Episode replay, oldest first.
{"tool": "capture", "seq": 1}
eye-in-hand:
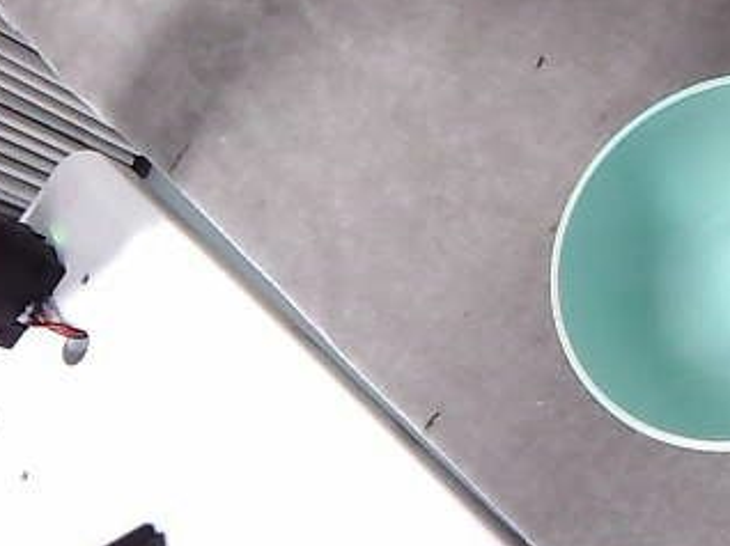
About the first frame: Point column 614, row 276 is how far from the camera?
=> approx. 347 mm
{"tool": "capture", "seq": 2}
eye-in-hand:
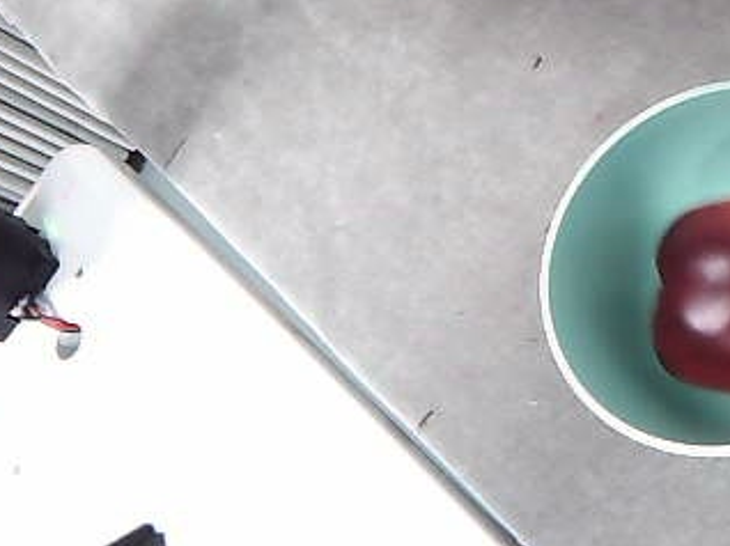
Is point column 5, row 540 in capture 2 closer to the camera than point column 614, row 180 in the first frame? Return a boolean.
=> false
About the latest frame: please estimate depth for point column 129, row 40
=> approx. 612 mm
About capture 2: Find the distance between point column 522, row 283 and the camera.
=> approx. 409 mm
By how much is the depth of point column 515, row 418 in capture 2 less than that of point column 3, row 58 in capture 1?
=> 1317 mm
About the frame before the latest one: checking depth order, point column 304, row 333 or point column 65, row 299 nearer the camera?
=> point column 304, row 333
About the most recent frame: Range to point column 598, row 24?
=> approx. 425 mm
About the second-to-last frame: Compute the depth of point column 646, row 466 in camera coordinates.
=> approx. 356 mm
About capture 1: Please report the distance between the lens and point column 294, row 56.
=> approx. 530 mm
